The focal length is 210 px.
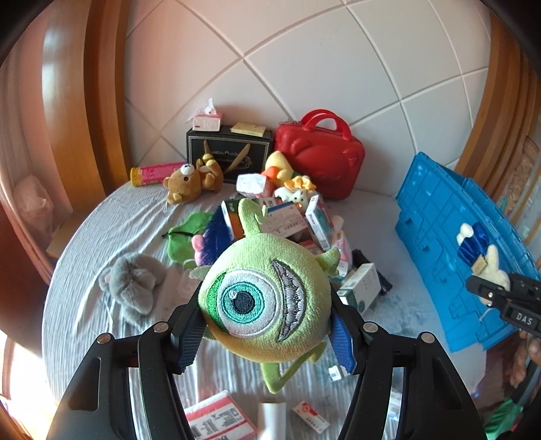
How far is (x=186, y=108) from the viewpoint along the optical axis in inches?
24.70

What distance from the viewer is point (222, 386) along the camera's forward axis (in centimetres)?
28.7

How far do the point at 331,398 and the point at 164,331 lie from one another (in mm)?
380

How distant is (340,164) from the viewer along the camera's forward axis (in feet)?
2.02

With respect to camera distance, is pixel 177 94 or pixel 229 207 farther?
pixel 177 94

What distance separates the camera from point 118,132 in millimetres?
556

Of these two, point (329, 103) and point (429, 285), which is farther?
point (329, 103)

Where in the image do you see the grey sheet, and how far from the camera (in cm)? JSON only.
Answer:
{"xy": [101, 237], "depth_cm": 46.1}

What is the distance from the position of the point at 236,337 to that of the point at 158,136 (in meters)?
0.85

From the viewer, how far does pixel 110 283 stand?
30.9 cm

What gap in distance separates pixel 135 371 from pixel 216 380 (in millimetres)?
158

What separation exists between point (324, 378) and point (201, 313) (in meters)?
0.35

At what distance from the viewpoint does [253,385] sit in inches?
11.69

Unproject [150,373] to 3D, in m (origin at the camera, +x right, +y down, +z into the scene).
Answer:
(-0.038, 0.047, 0.048)

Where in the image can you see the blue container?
[450, 237]

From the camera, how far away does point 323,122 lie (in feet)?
2.07

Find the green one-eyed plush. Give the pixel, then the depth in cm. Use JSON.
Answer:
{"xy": [264, 298], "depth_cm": 8.7}

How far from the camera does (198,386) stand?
0.906 ft

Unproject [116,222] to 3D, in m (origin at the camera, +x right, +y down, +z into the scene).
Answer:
(-0.457, -0.028, 0.509)
